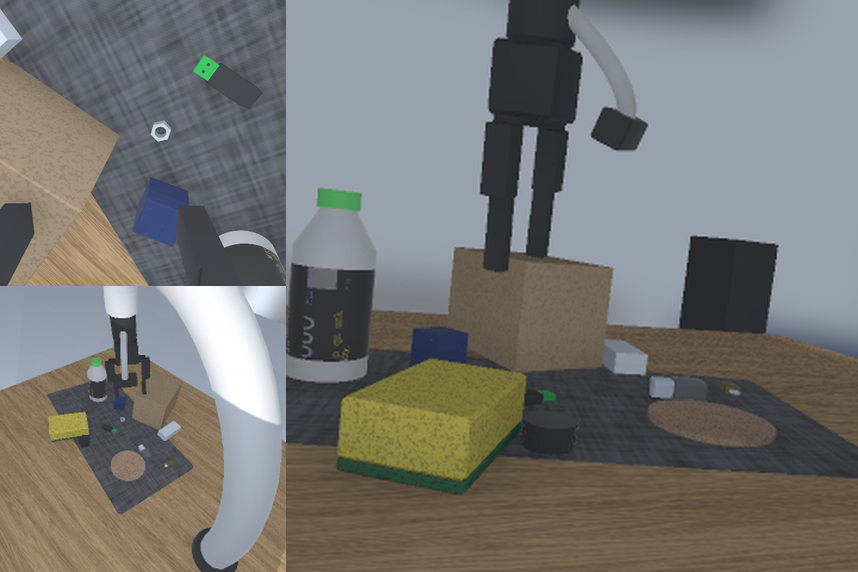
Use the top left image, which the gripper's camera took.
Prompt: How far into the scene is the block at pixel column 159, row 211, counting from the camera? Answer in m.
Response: That's 0.190 metres.

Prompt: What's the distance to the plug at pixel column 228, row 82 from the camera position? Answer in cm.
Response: Roughly 17.6 centimetres.

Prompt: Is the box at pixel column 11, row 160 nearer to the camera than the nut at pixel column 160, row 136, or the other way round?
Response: Should be the box.

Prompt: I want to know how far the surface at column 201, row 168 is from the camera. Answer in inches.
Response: Roughly 8.3 inches.

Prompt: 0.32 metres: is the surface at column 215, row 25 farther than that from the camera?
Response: no

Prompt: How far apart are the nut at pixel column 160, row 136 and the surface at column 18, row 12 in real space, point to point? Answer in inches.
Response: It comes to 5.2 inches.

